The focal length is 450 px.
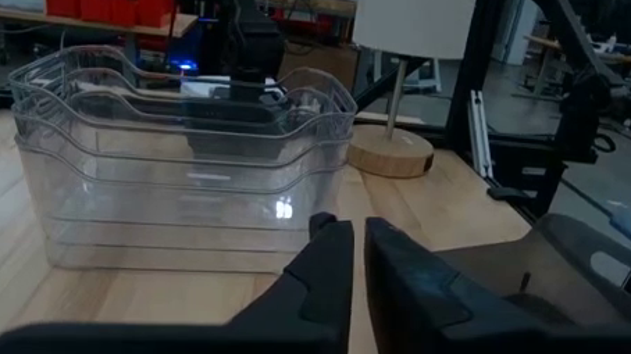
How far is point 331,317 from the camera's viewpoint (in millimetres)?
62

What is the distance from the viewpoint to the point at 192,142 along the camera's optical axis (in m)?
0.330

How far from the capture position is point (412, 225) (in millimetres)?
520

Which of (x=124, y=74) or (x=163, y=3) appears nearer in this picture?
(x=124, y=74)

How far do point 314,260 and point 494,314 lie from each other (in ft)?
0.102

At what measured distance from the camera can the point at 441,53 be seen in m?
0.586

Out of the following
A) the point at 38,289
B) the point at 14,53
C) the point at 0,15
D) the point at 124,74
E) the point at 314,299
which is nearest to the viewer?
the point at 314,299

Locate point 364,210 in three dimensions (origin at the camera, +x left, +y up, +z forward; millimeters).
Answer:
(-59, -39, 538)

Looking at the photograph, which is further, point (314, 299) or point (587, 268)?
point (587, 268)

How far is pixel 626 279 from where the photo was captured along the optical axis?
0.354 m

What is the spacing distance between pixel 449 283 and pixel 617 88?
80.4 cm

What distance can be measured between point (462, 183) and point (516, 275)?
245 mm

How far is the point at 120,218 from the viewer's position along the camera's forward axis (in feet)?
1.158

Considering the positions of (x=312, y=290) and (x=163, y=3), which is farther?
(x=163, y=3)

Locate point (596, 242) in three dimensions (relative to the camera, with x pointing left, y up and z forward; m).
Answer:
(-0.240, -0.056, 0.377)

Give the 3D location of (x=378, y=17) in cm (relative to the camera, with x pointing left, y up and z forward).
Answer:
(-8.3, 21.0, 58.4)

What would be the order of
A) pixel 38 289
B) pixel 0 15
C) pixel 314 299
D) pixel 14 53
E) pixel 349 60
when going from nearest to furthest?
pixel 314 299, pixel 38 289, pixel 0 15, pixel 349 60, pixel 14 53

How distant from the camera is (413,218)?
1.754ft

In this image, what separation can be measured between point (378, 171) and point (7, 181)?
0.447 meters

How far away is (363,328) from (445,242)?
18.7 centimetres

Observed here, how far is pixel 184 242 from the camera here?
0.372 meters

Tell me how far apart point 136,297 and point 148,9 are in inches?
82.58

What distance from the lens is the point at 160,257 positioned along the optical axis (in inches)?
14.81
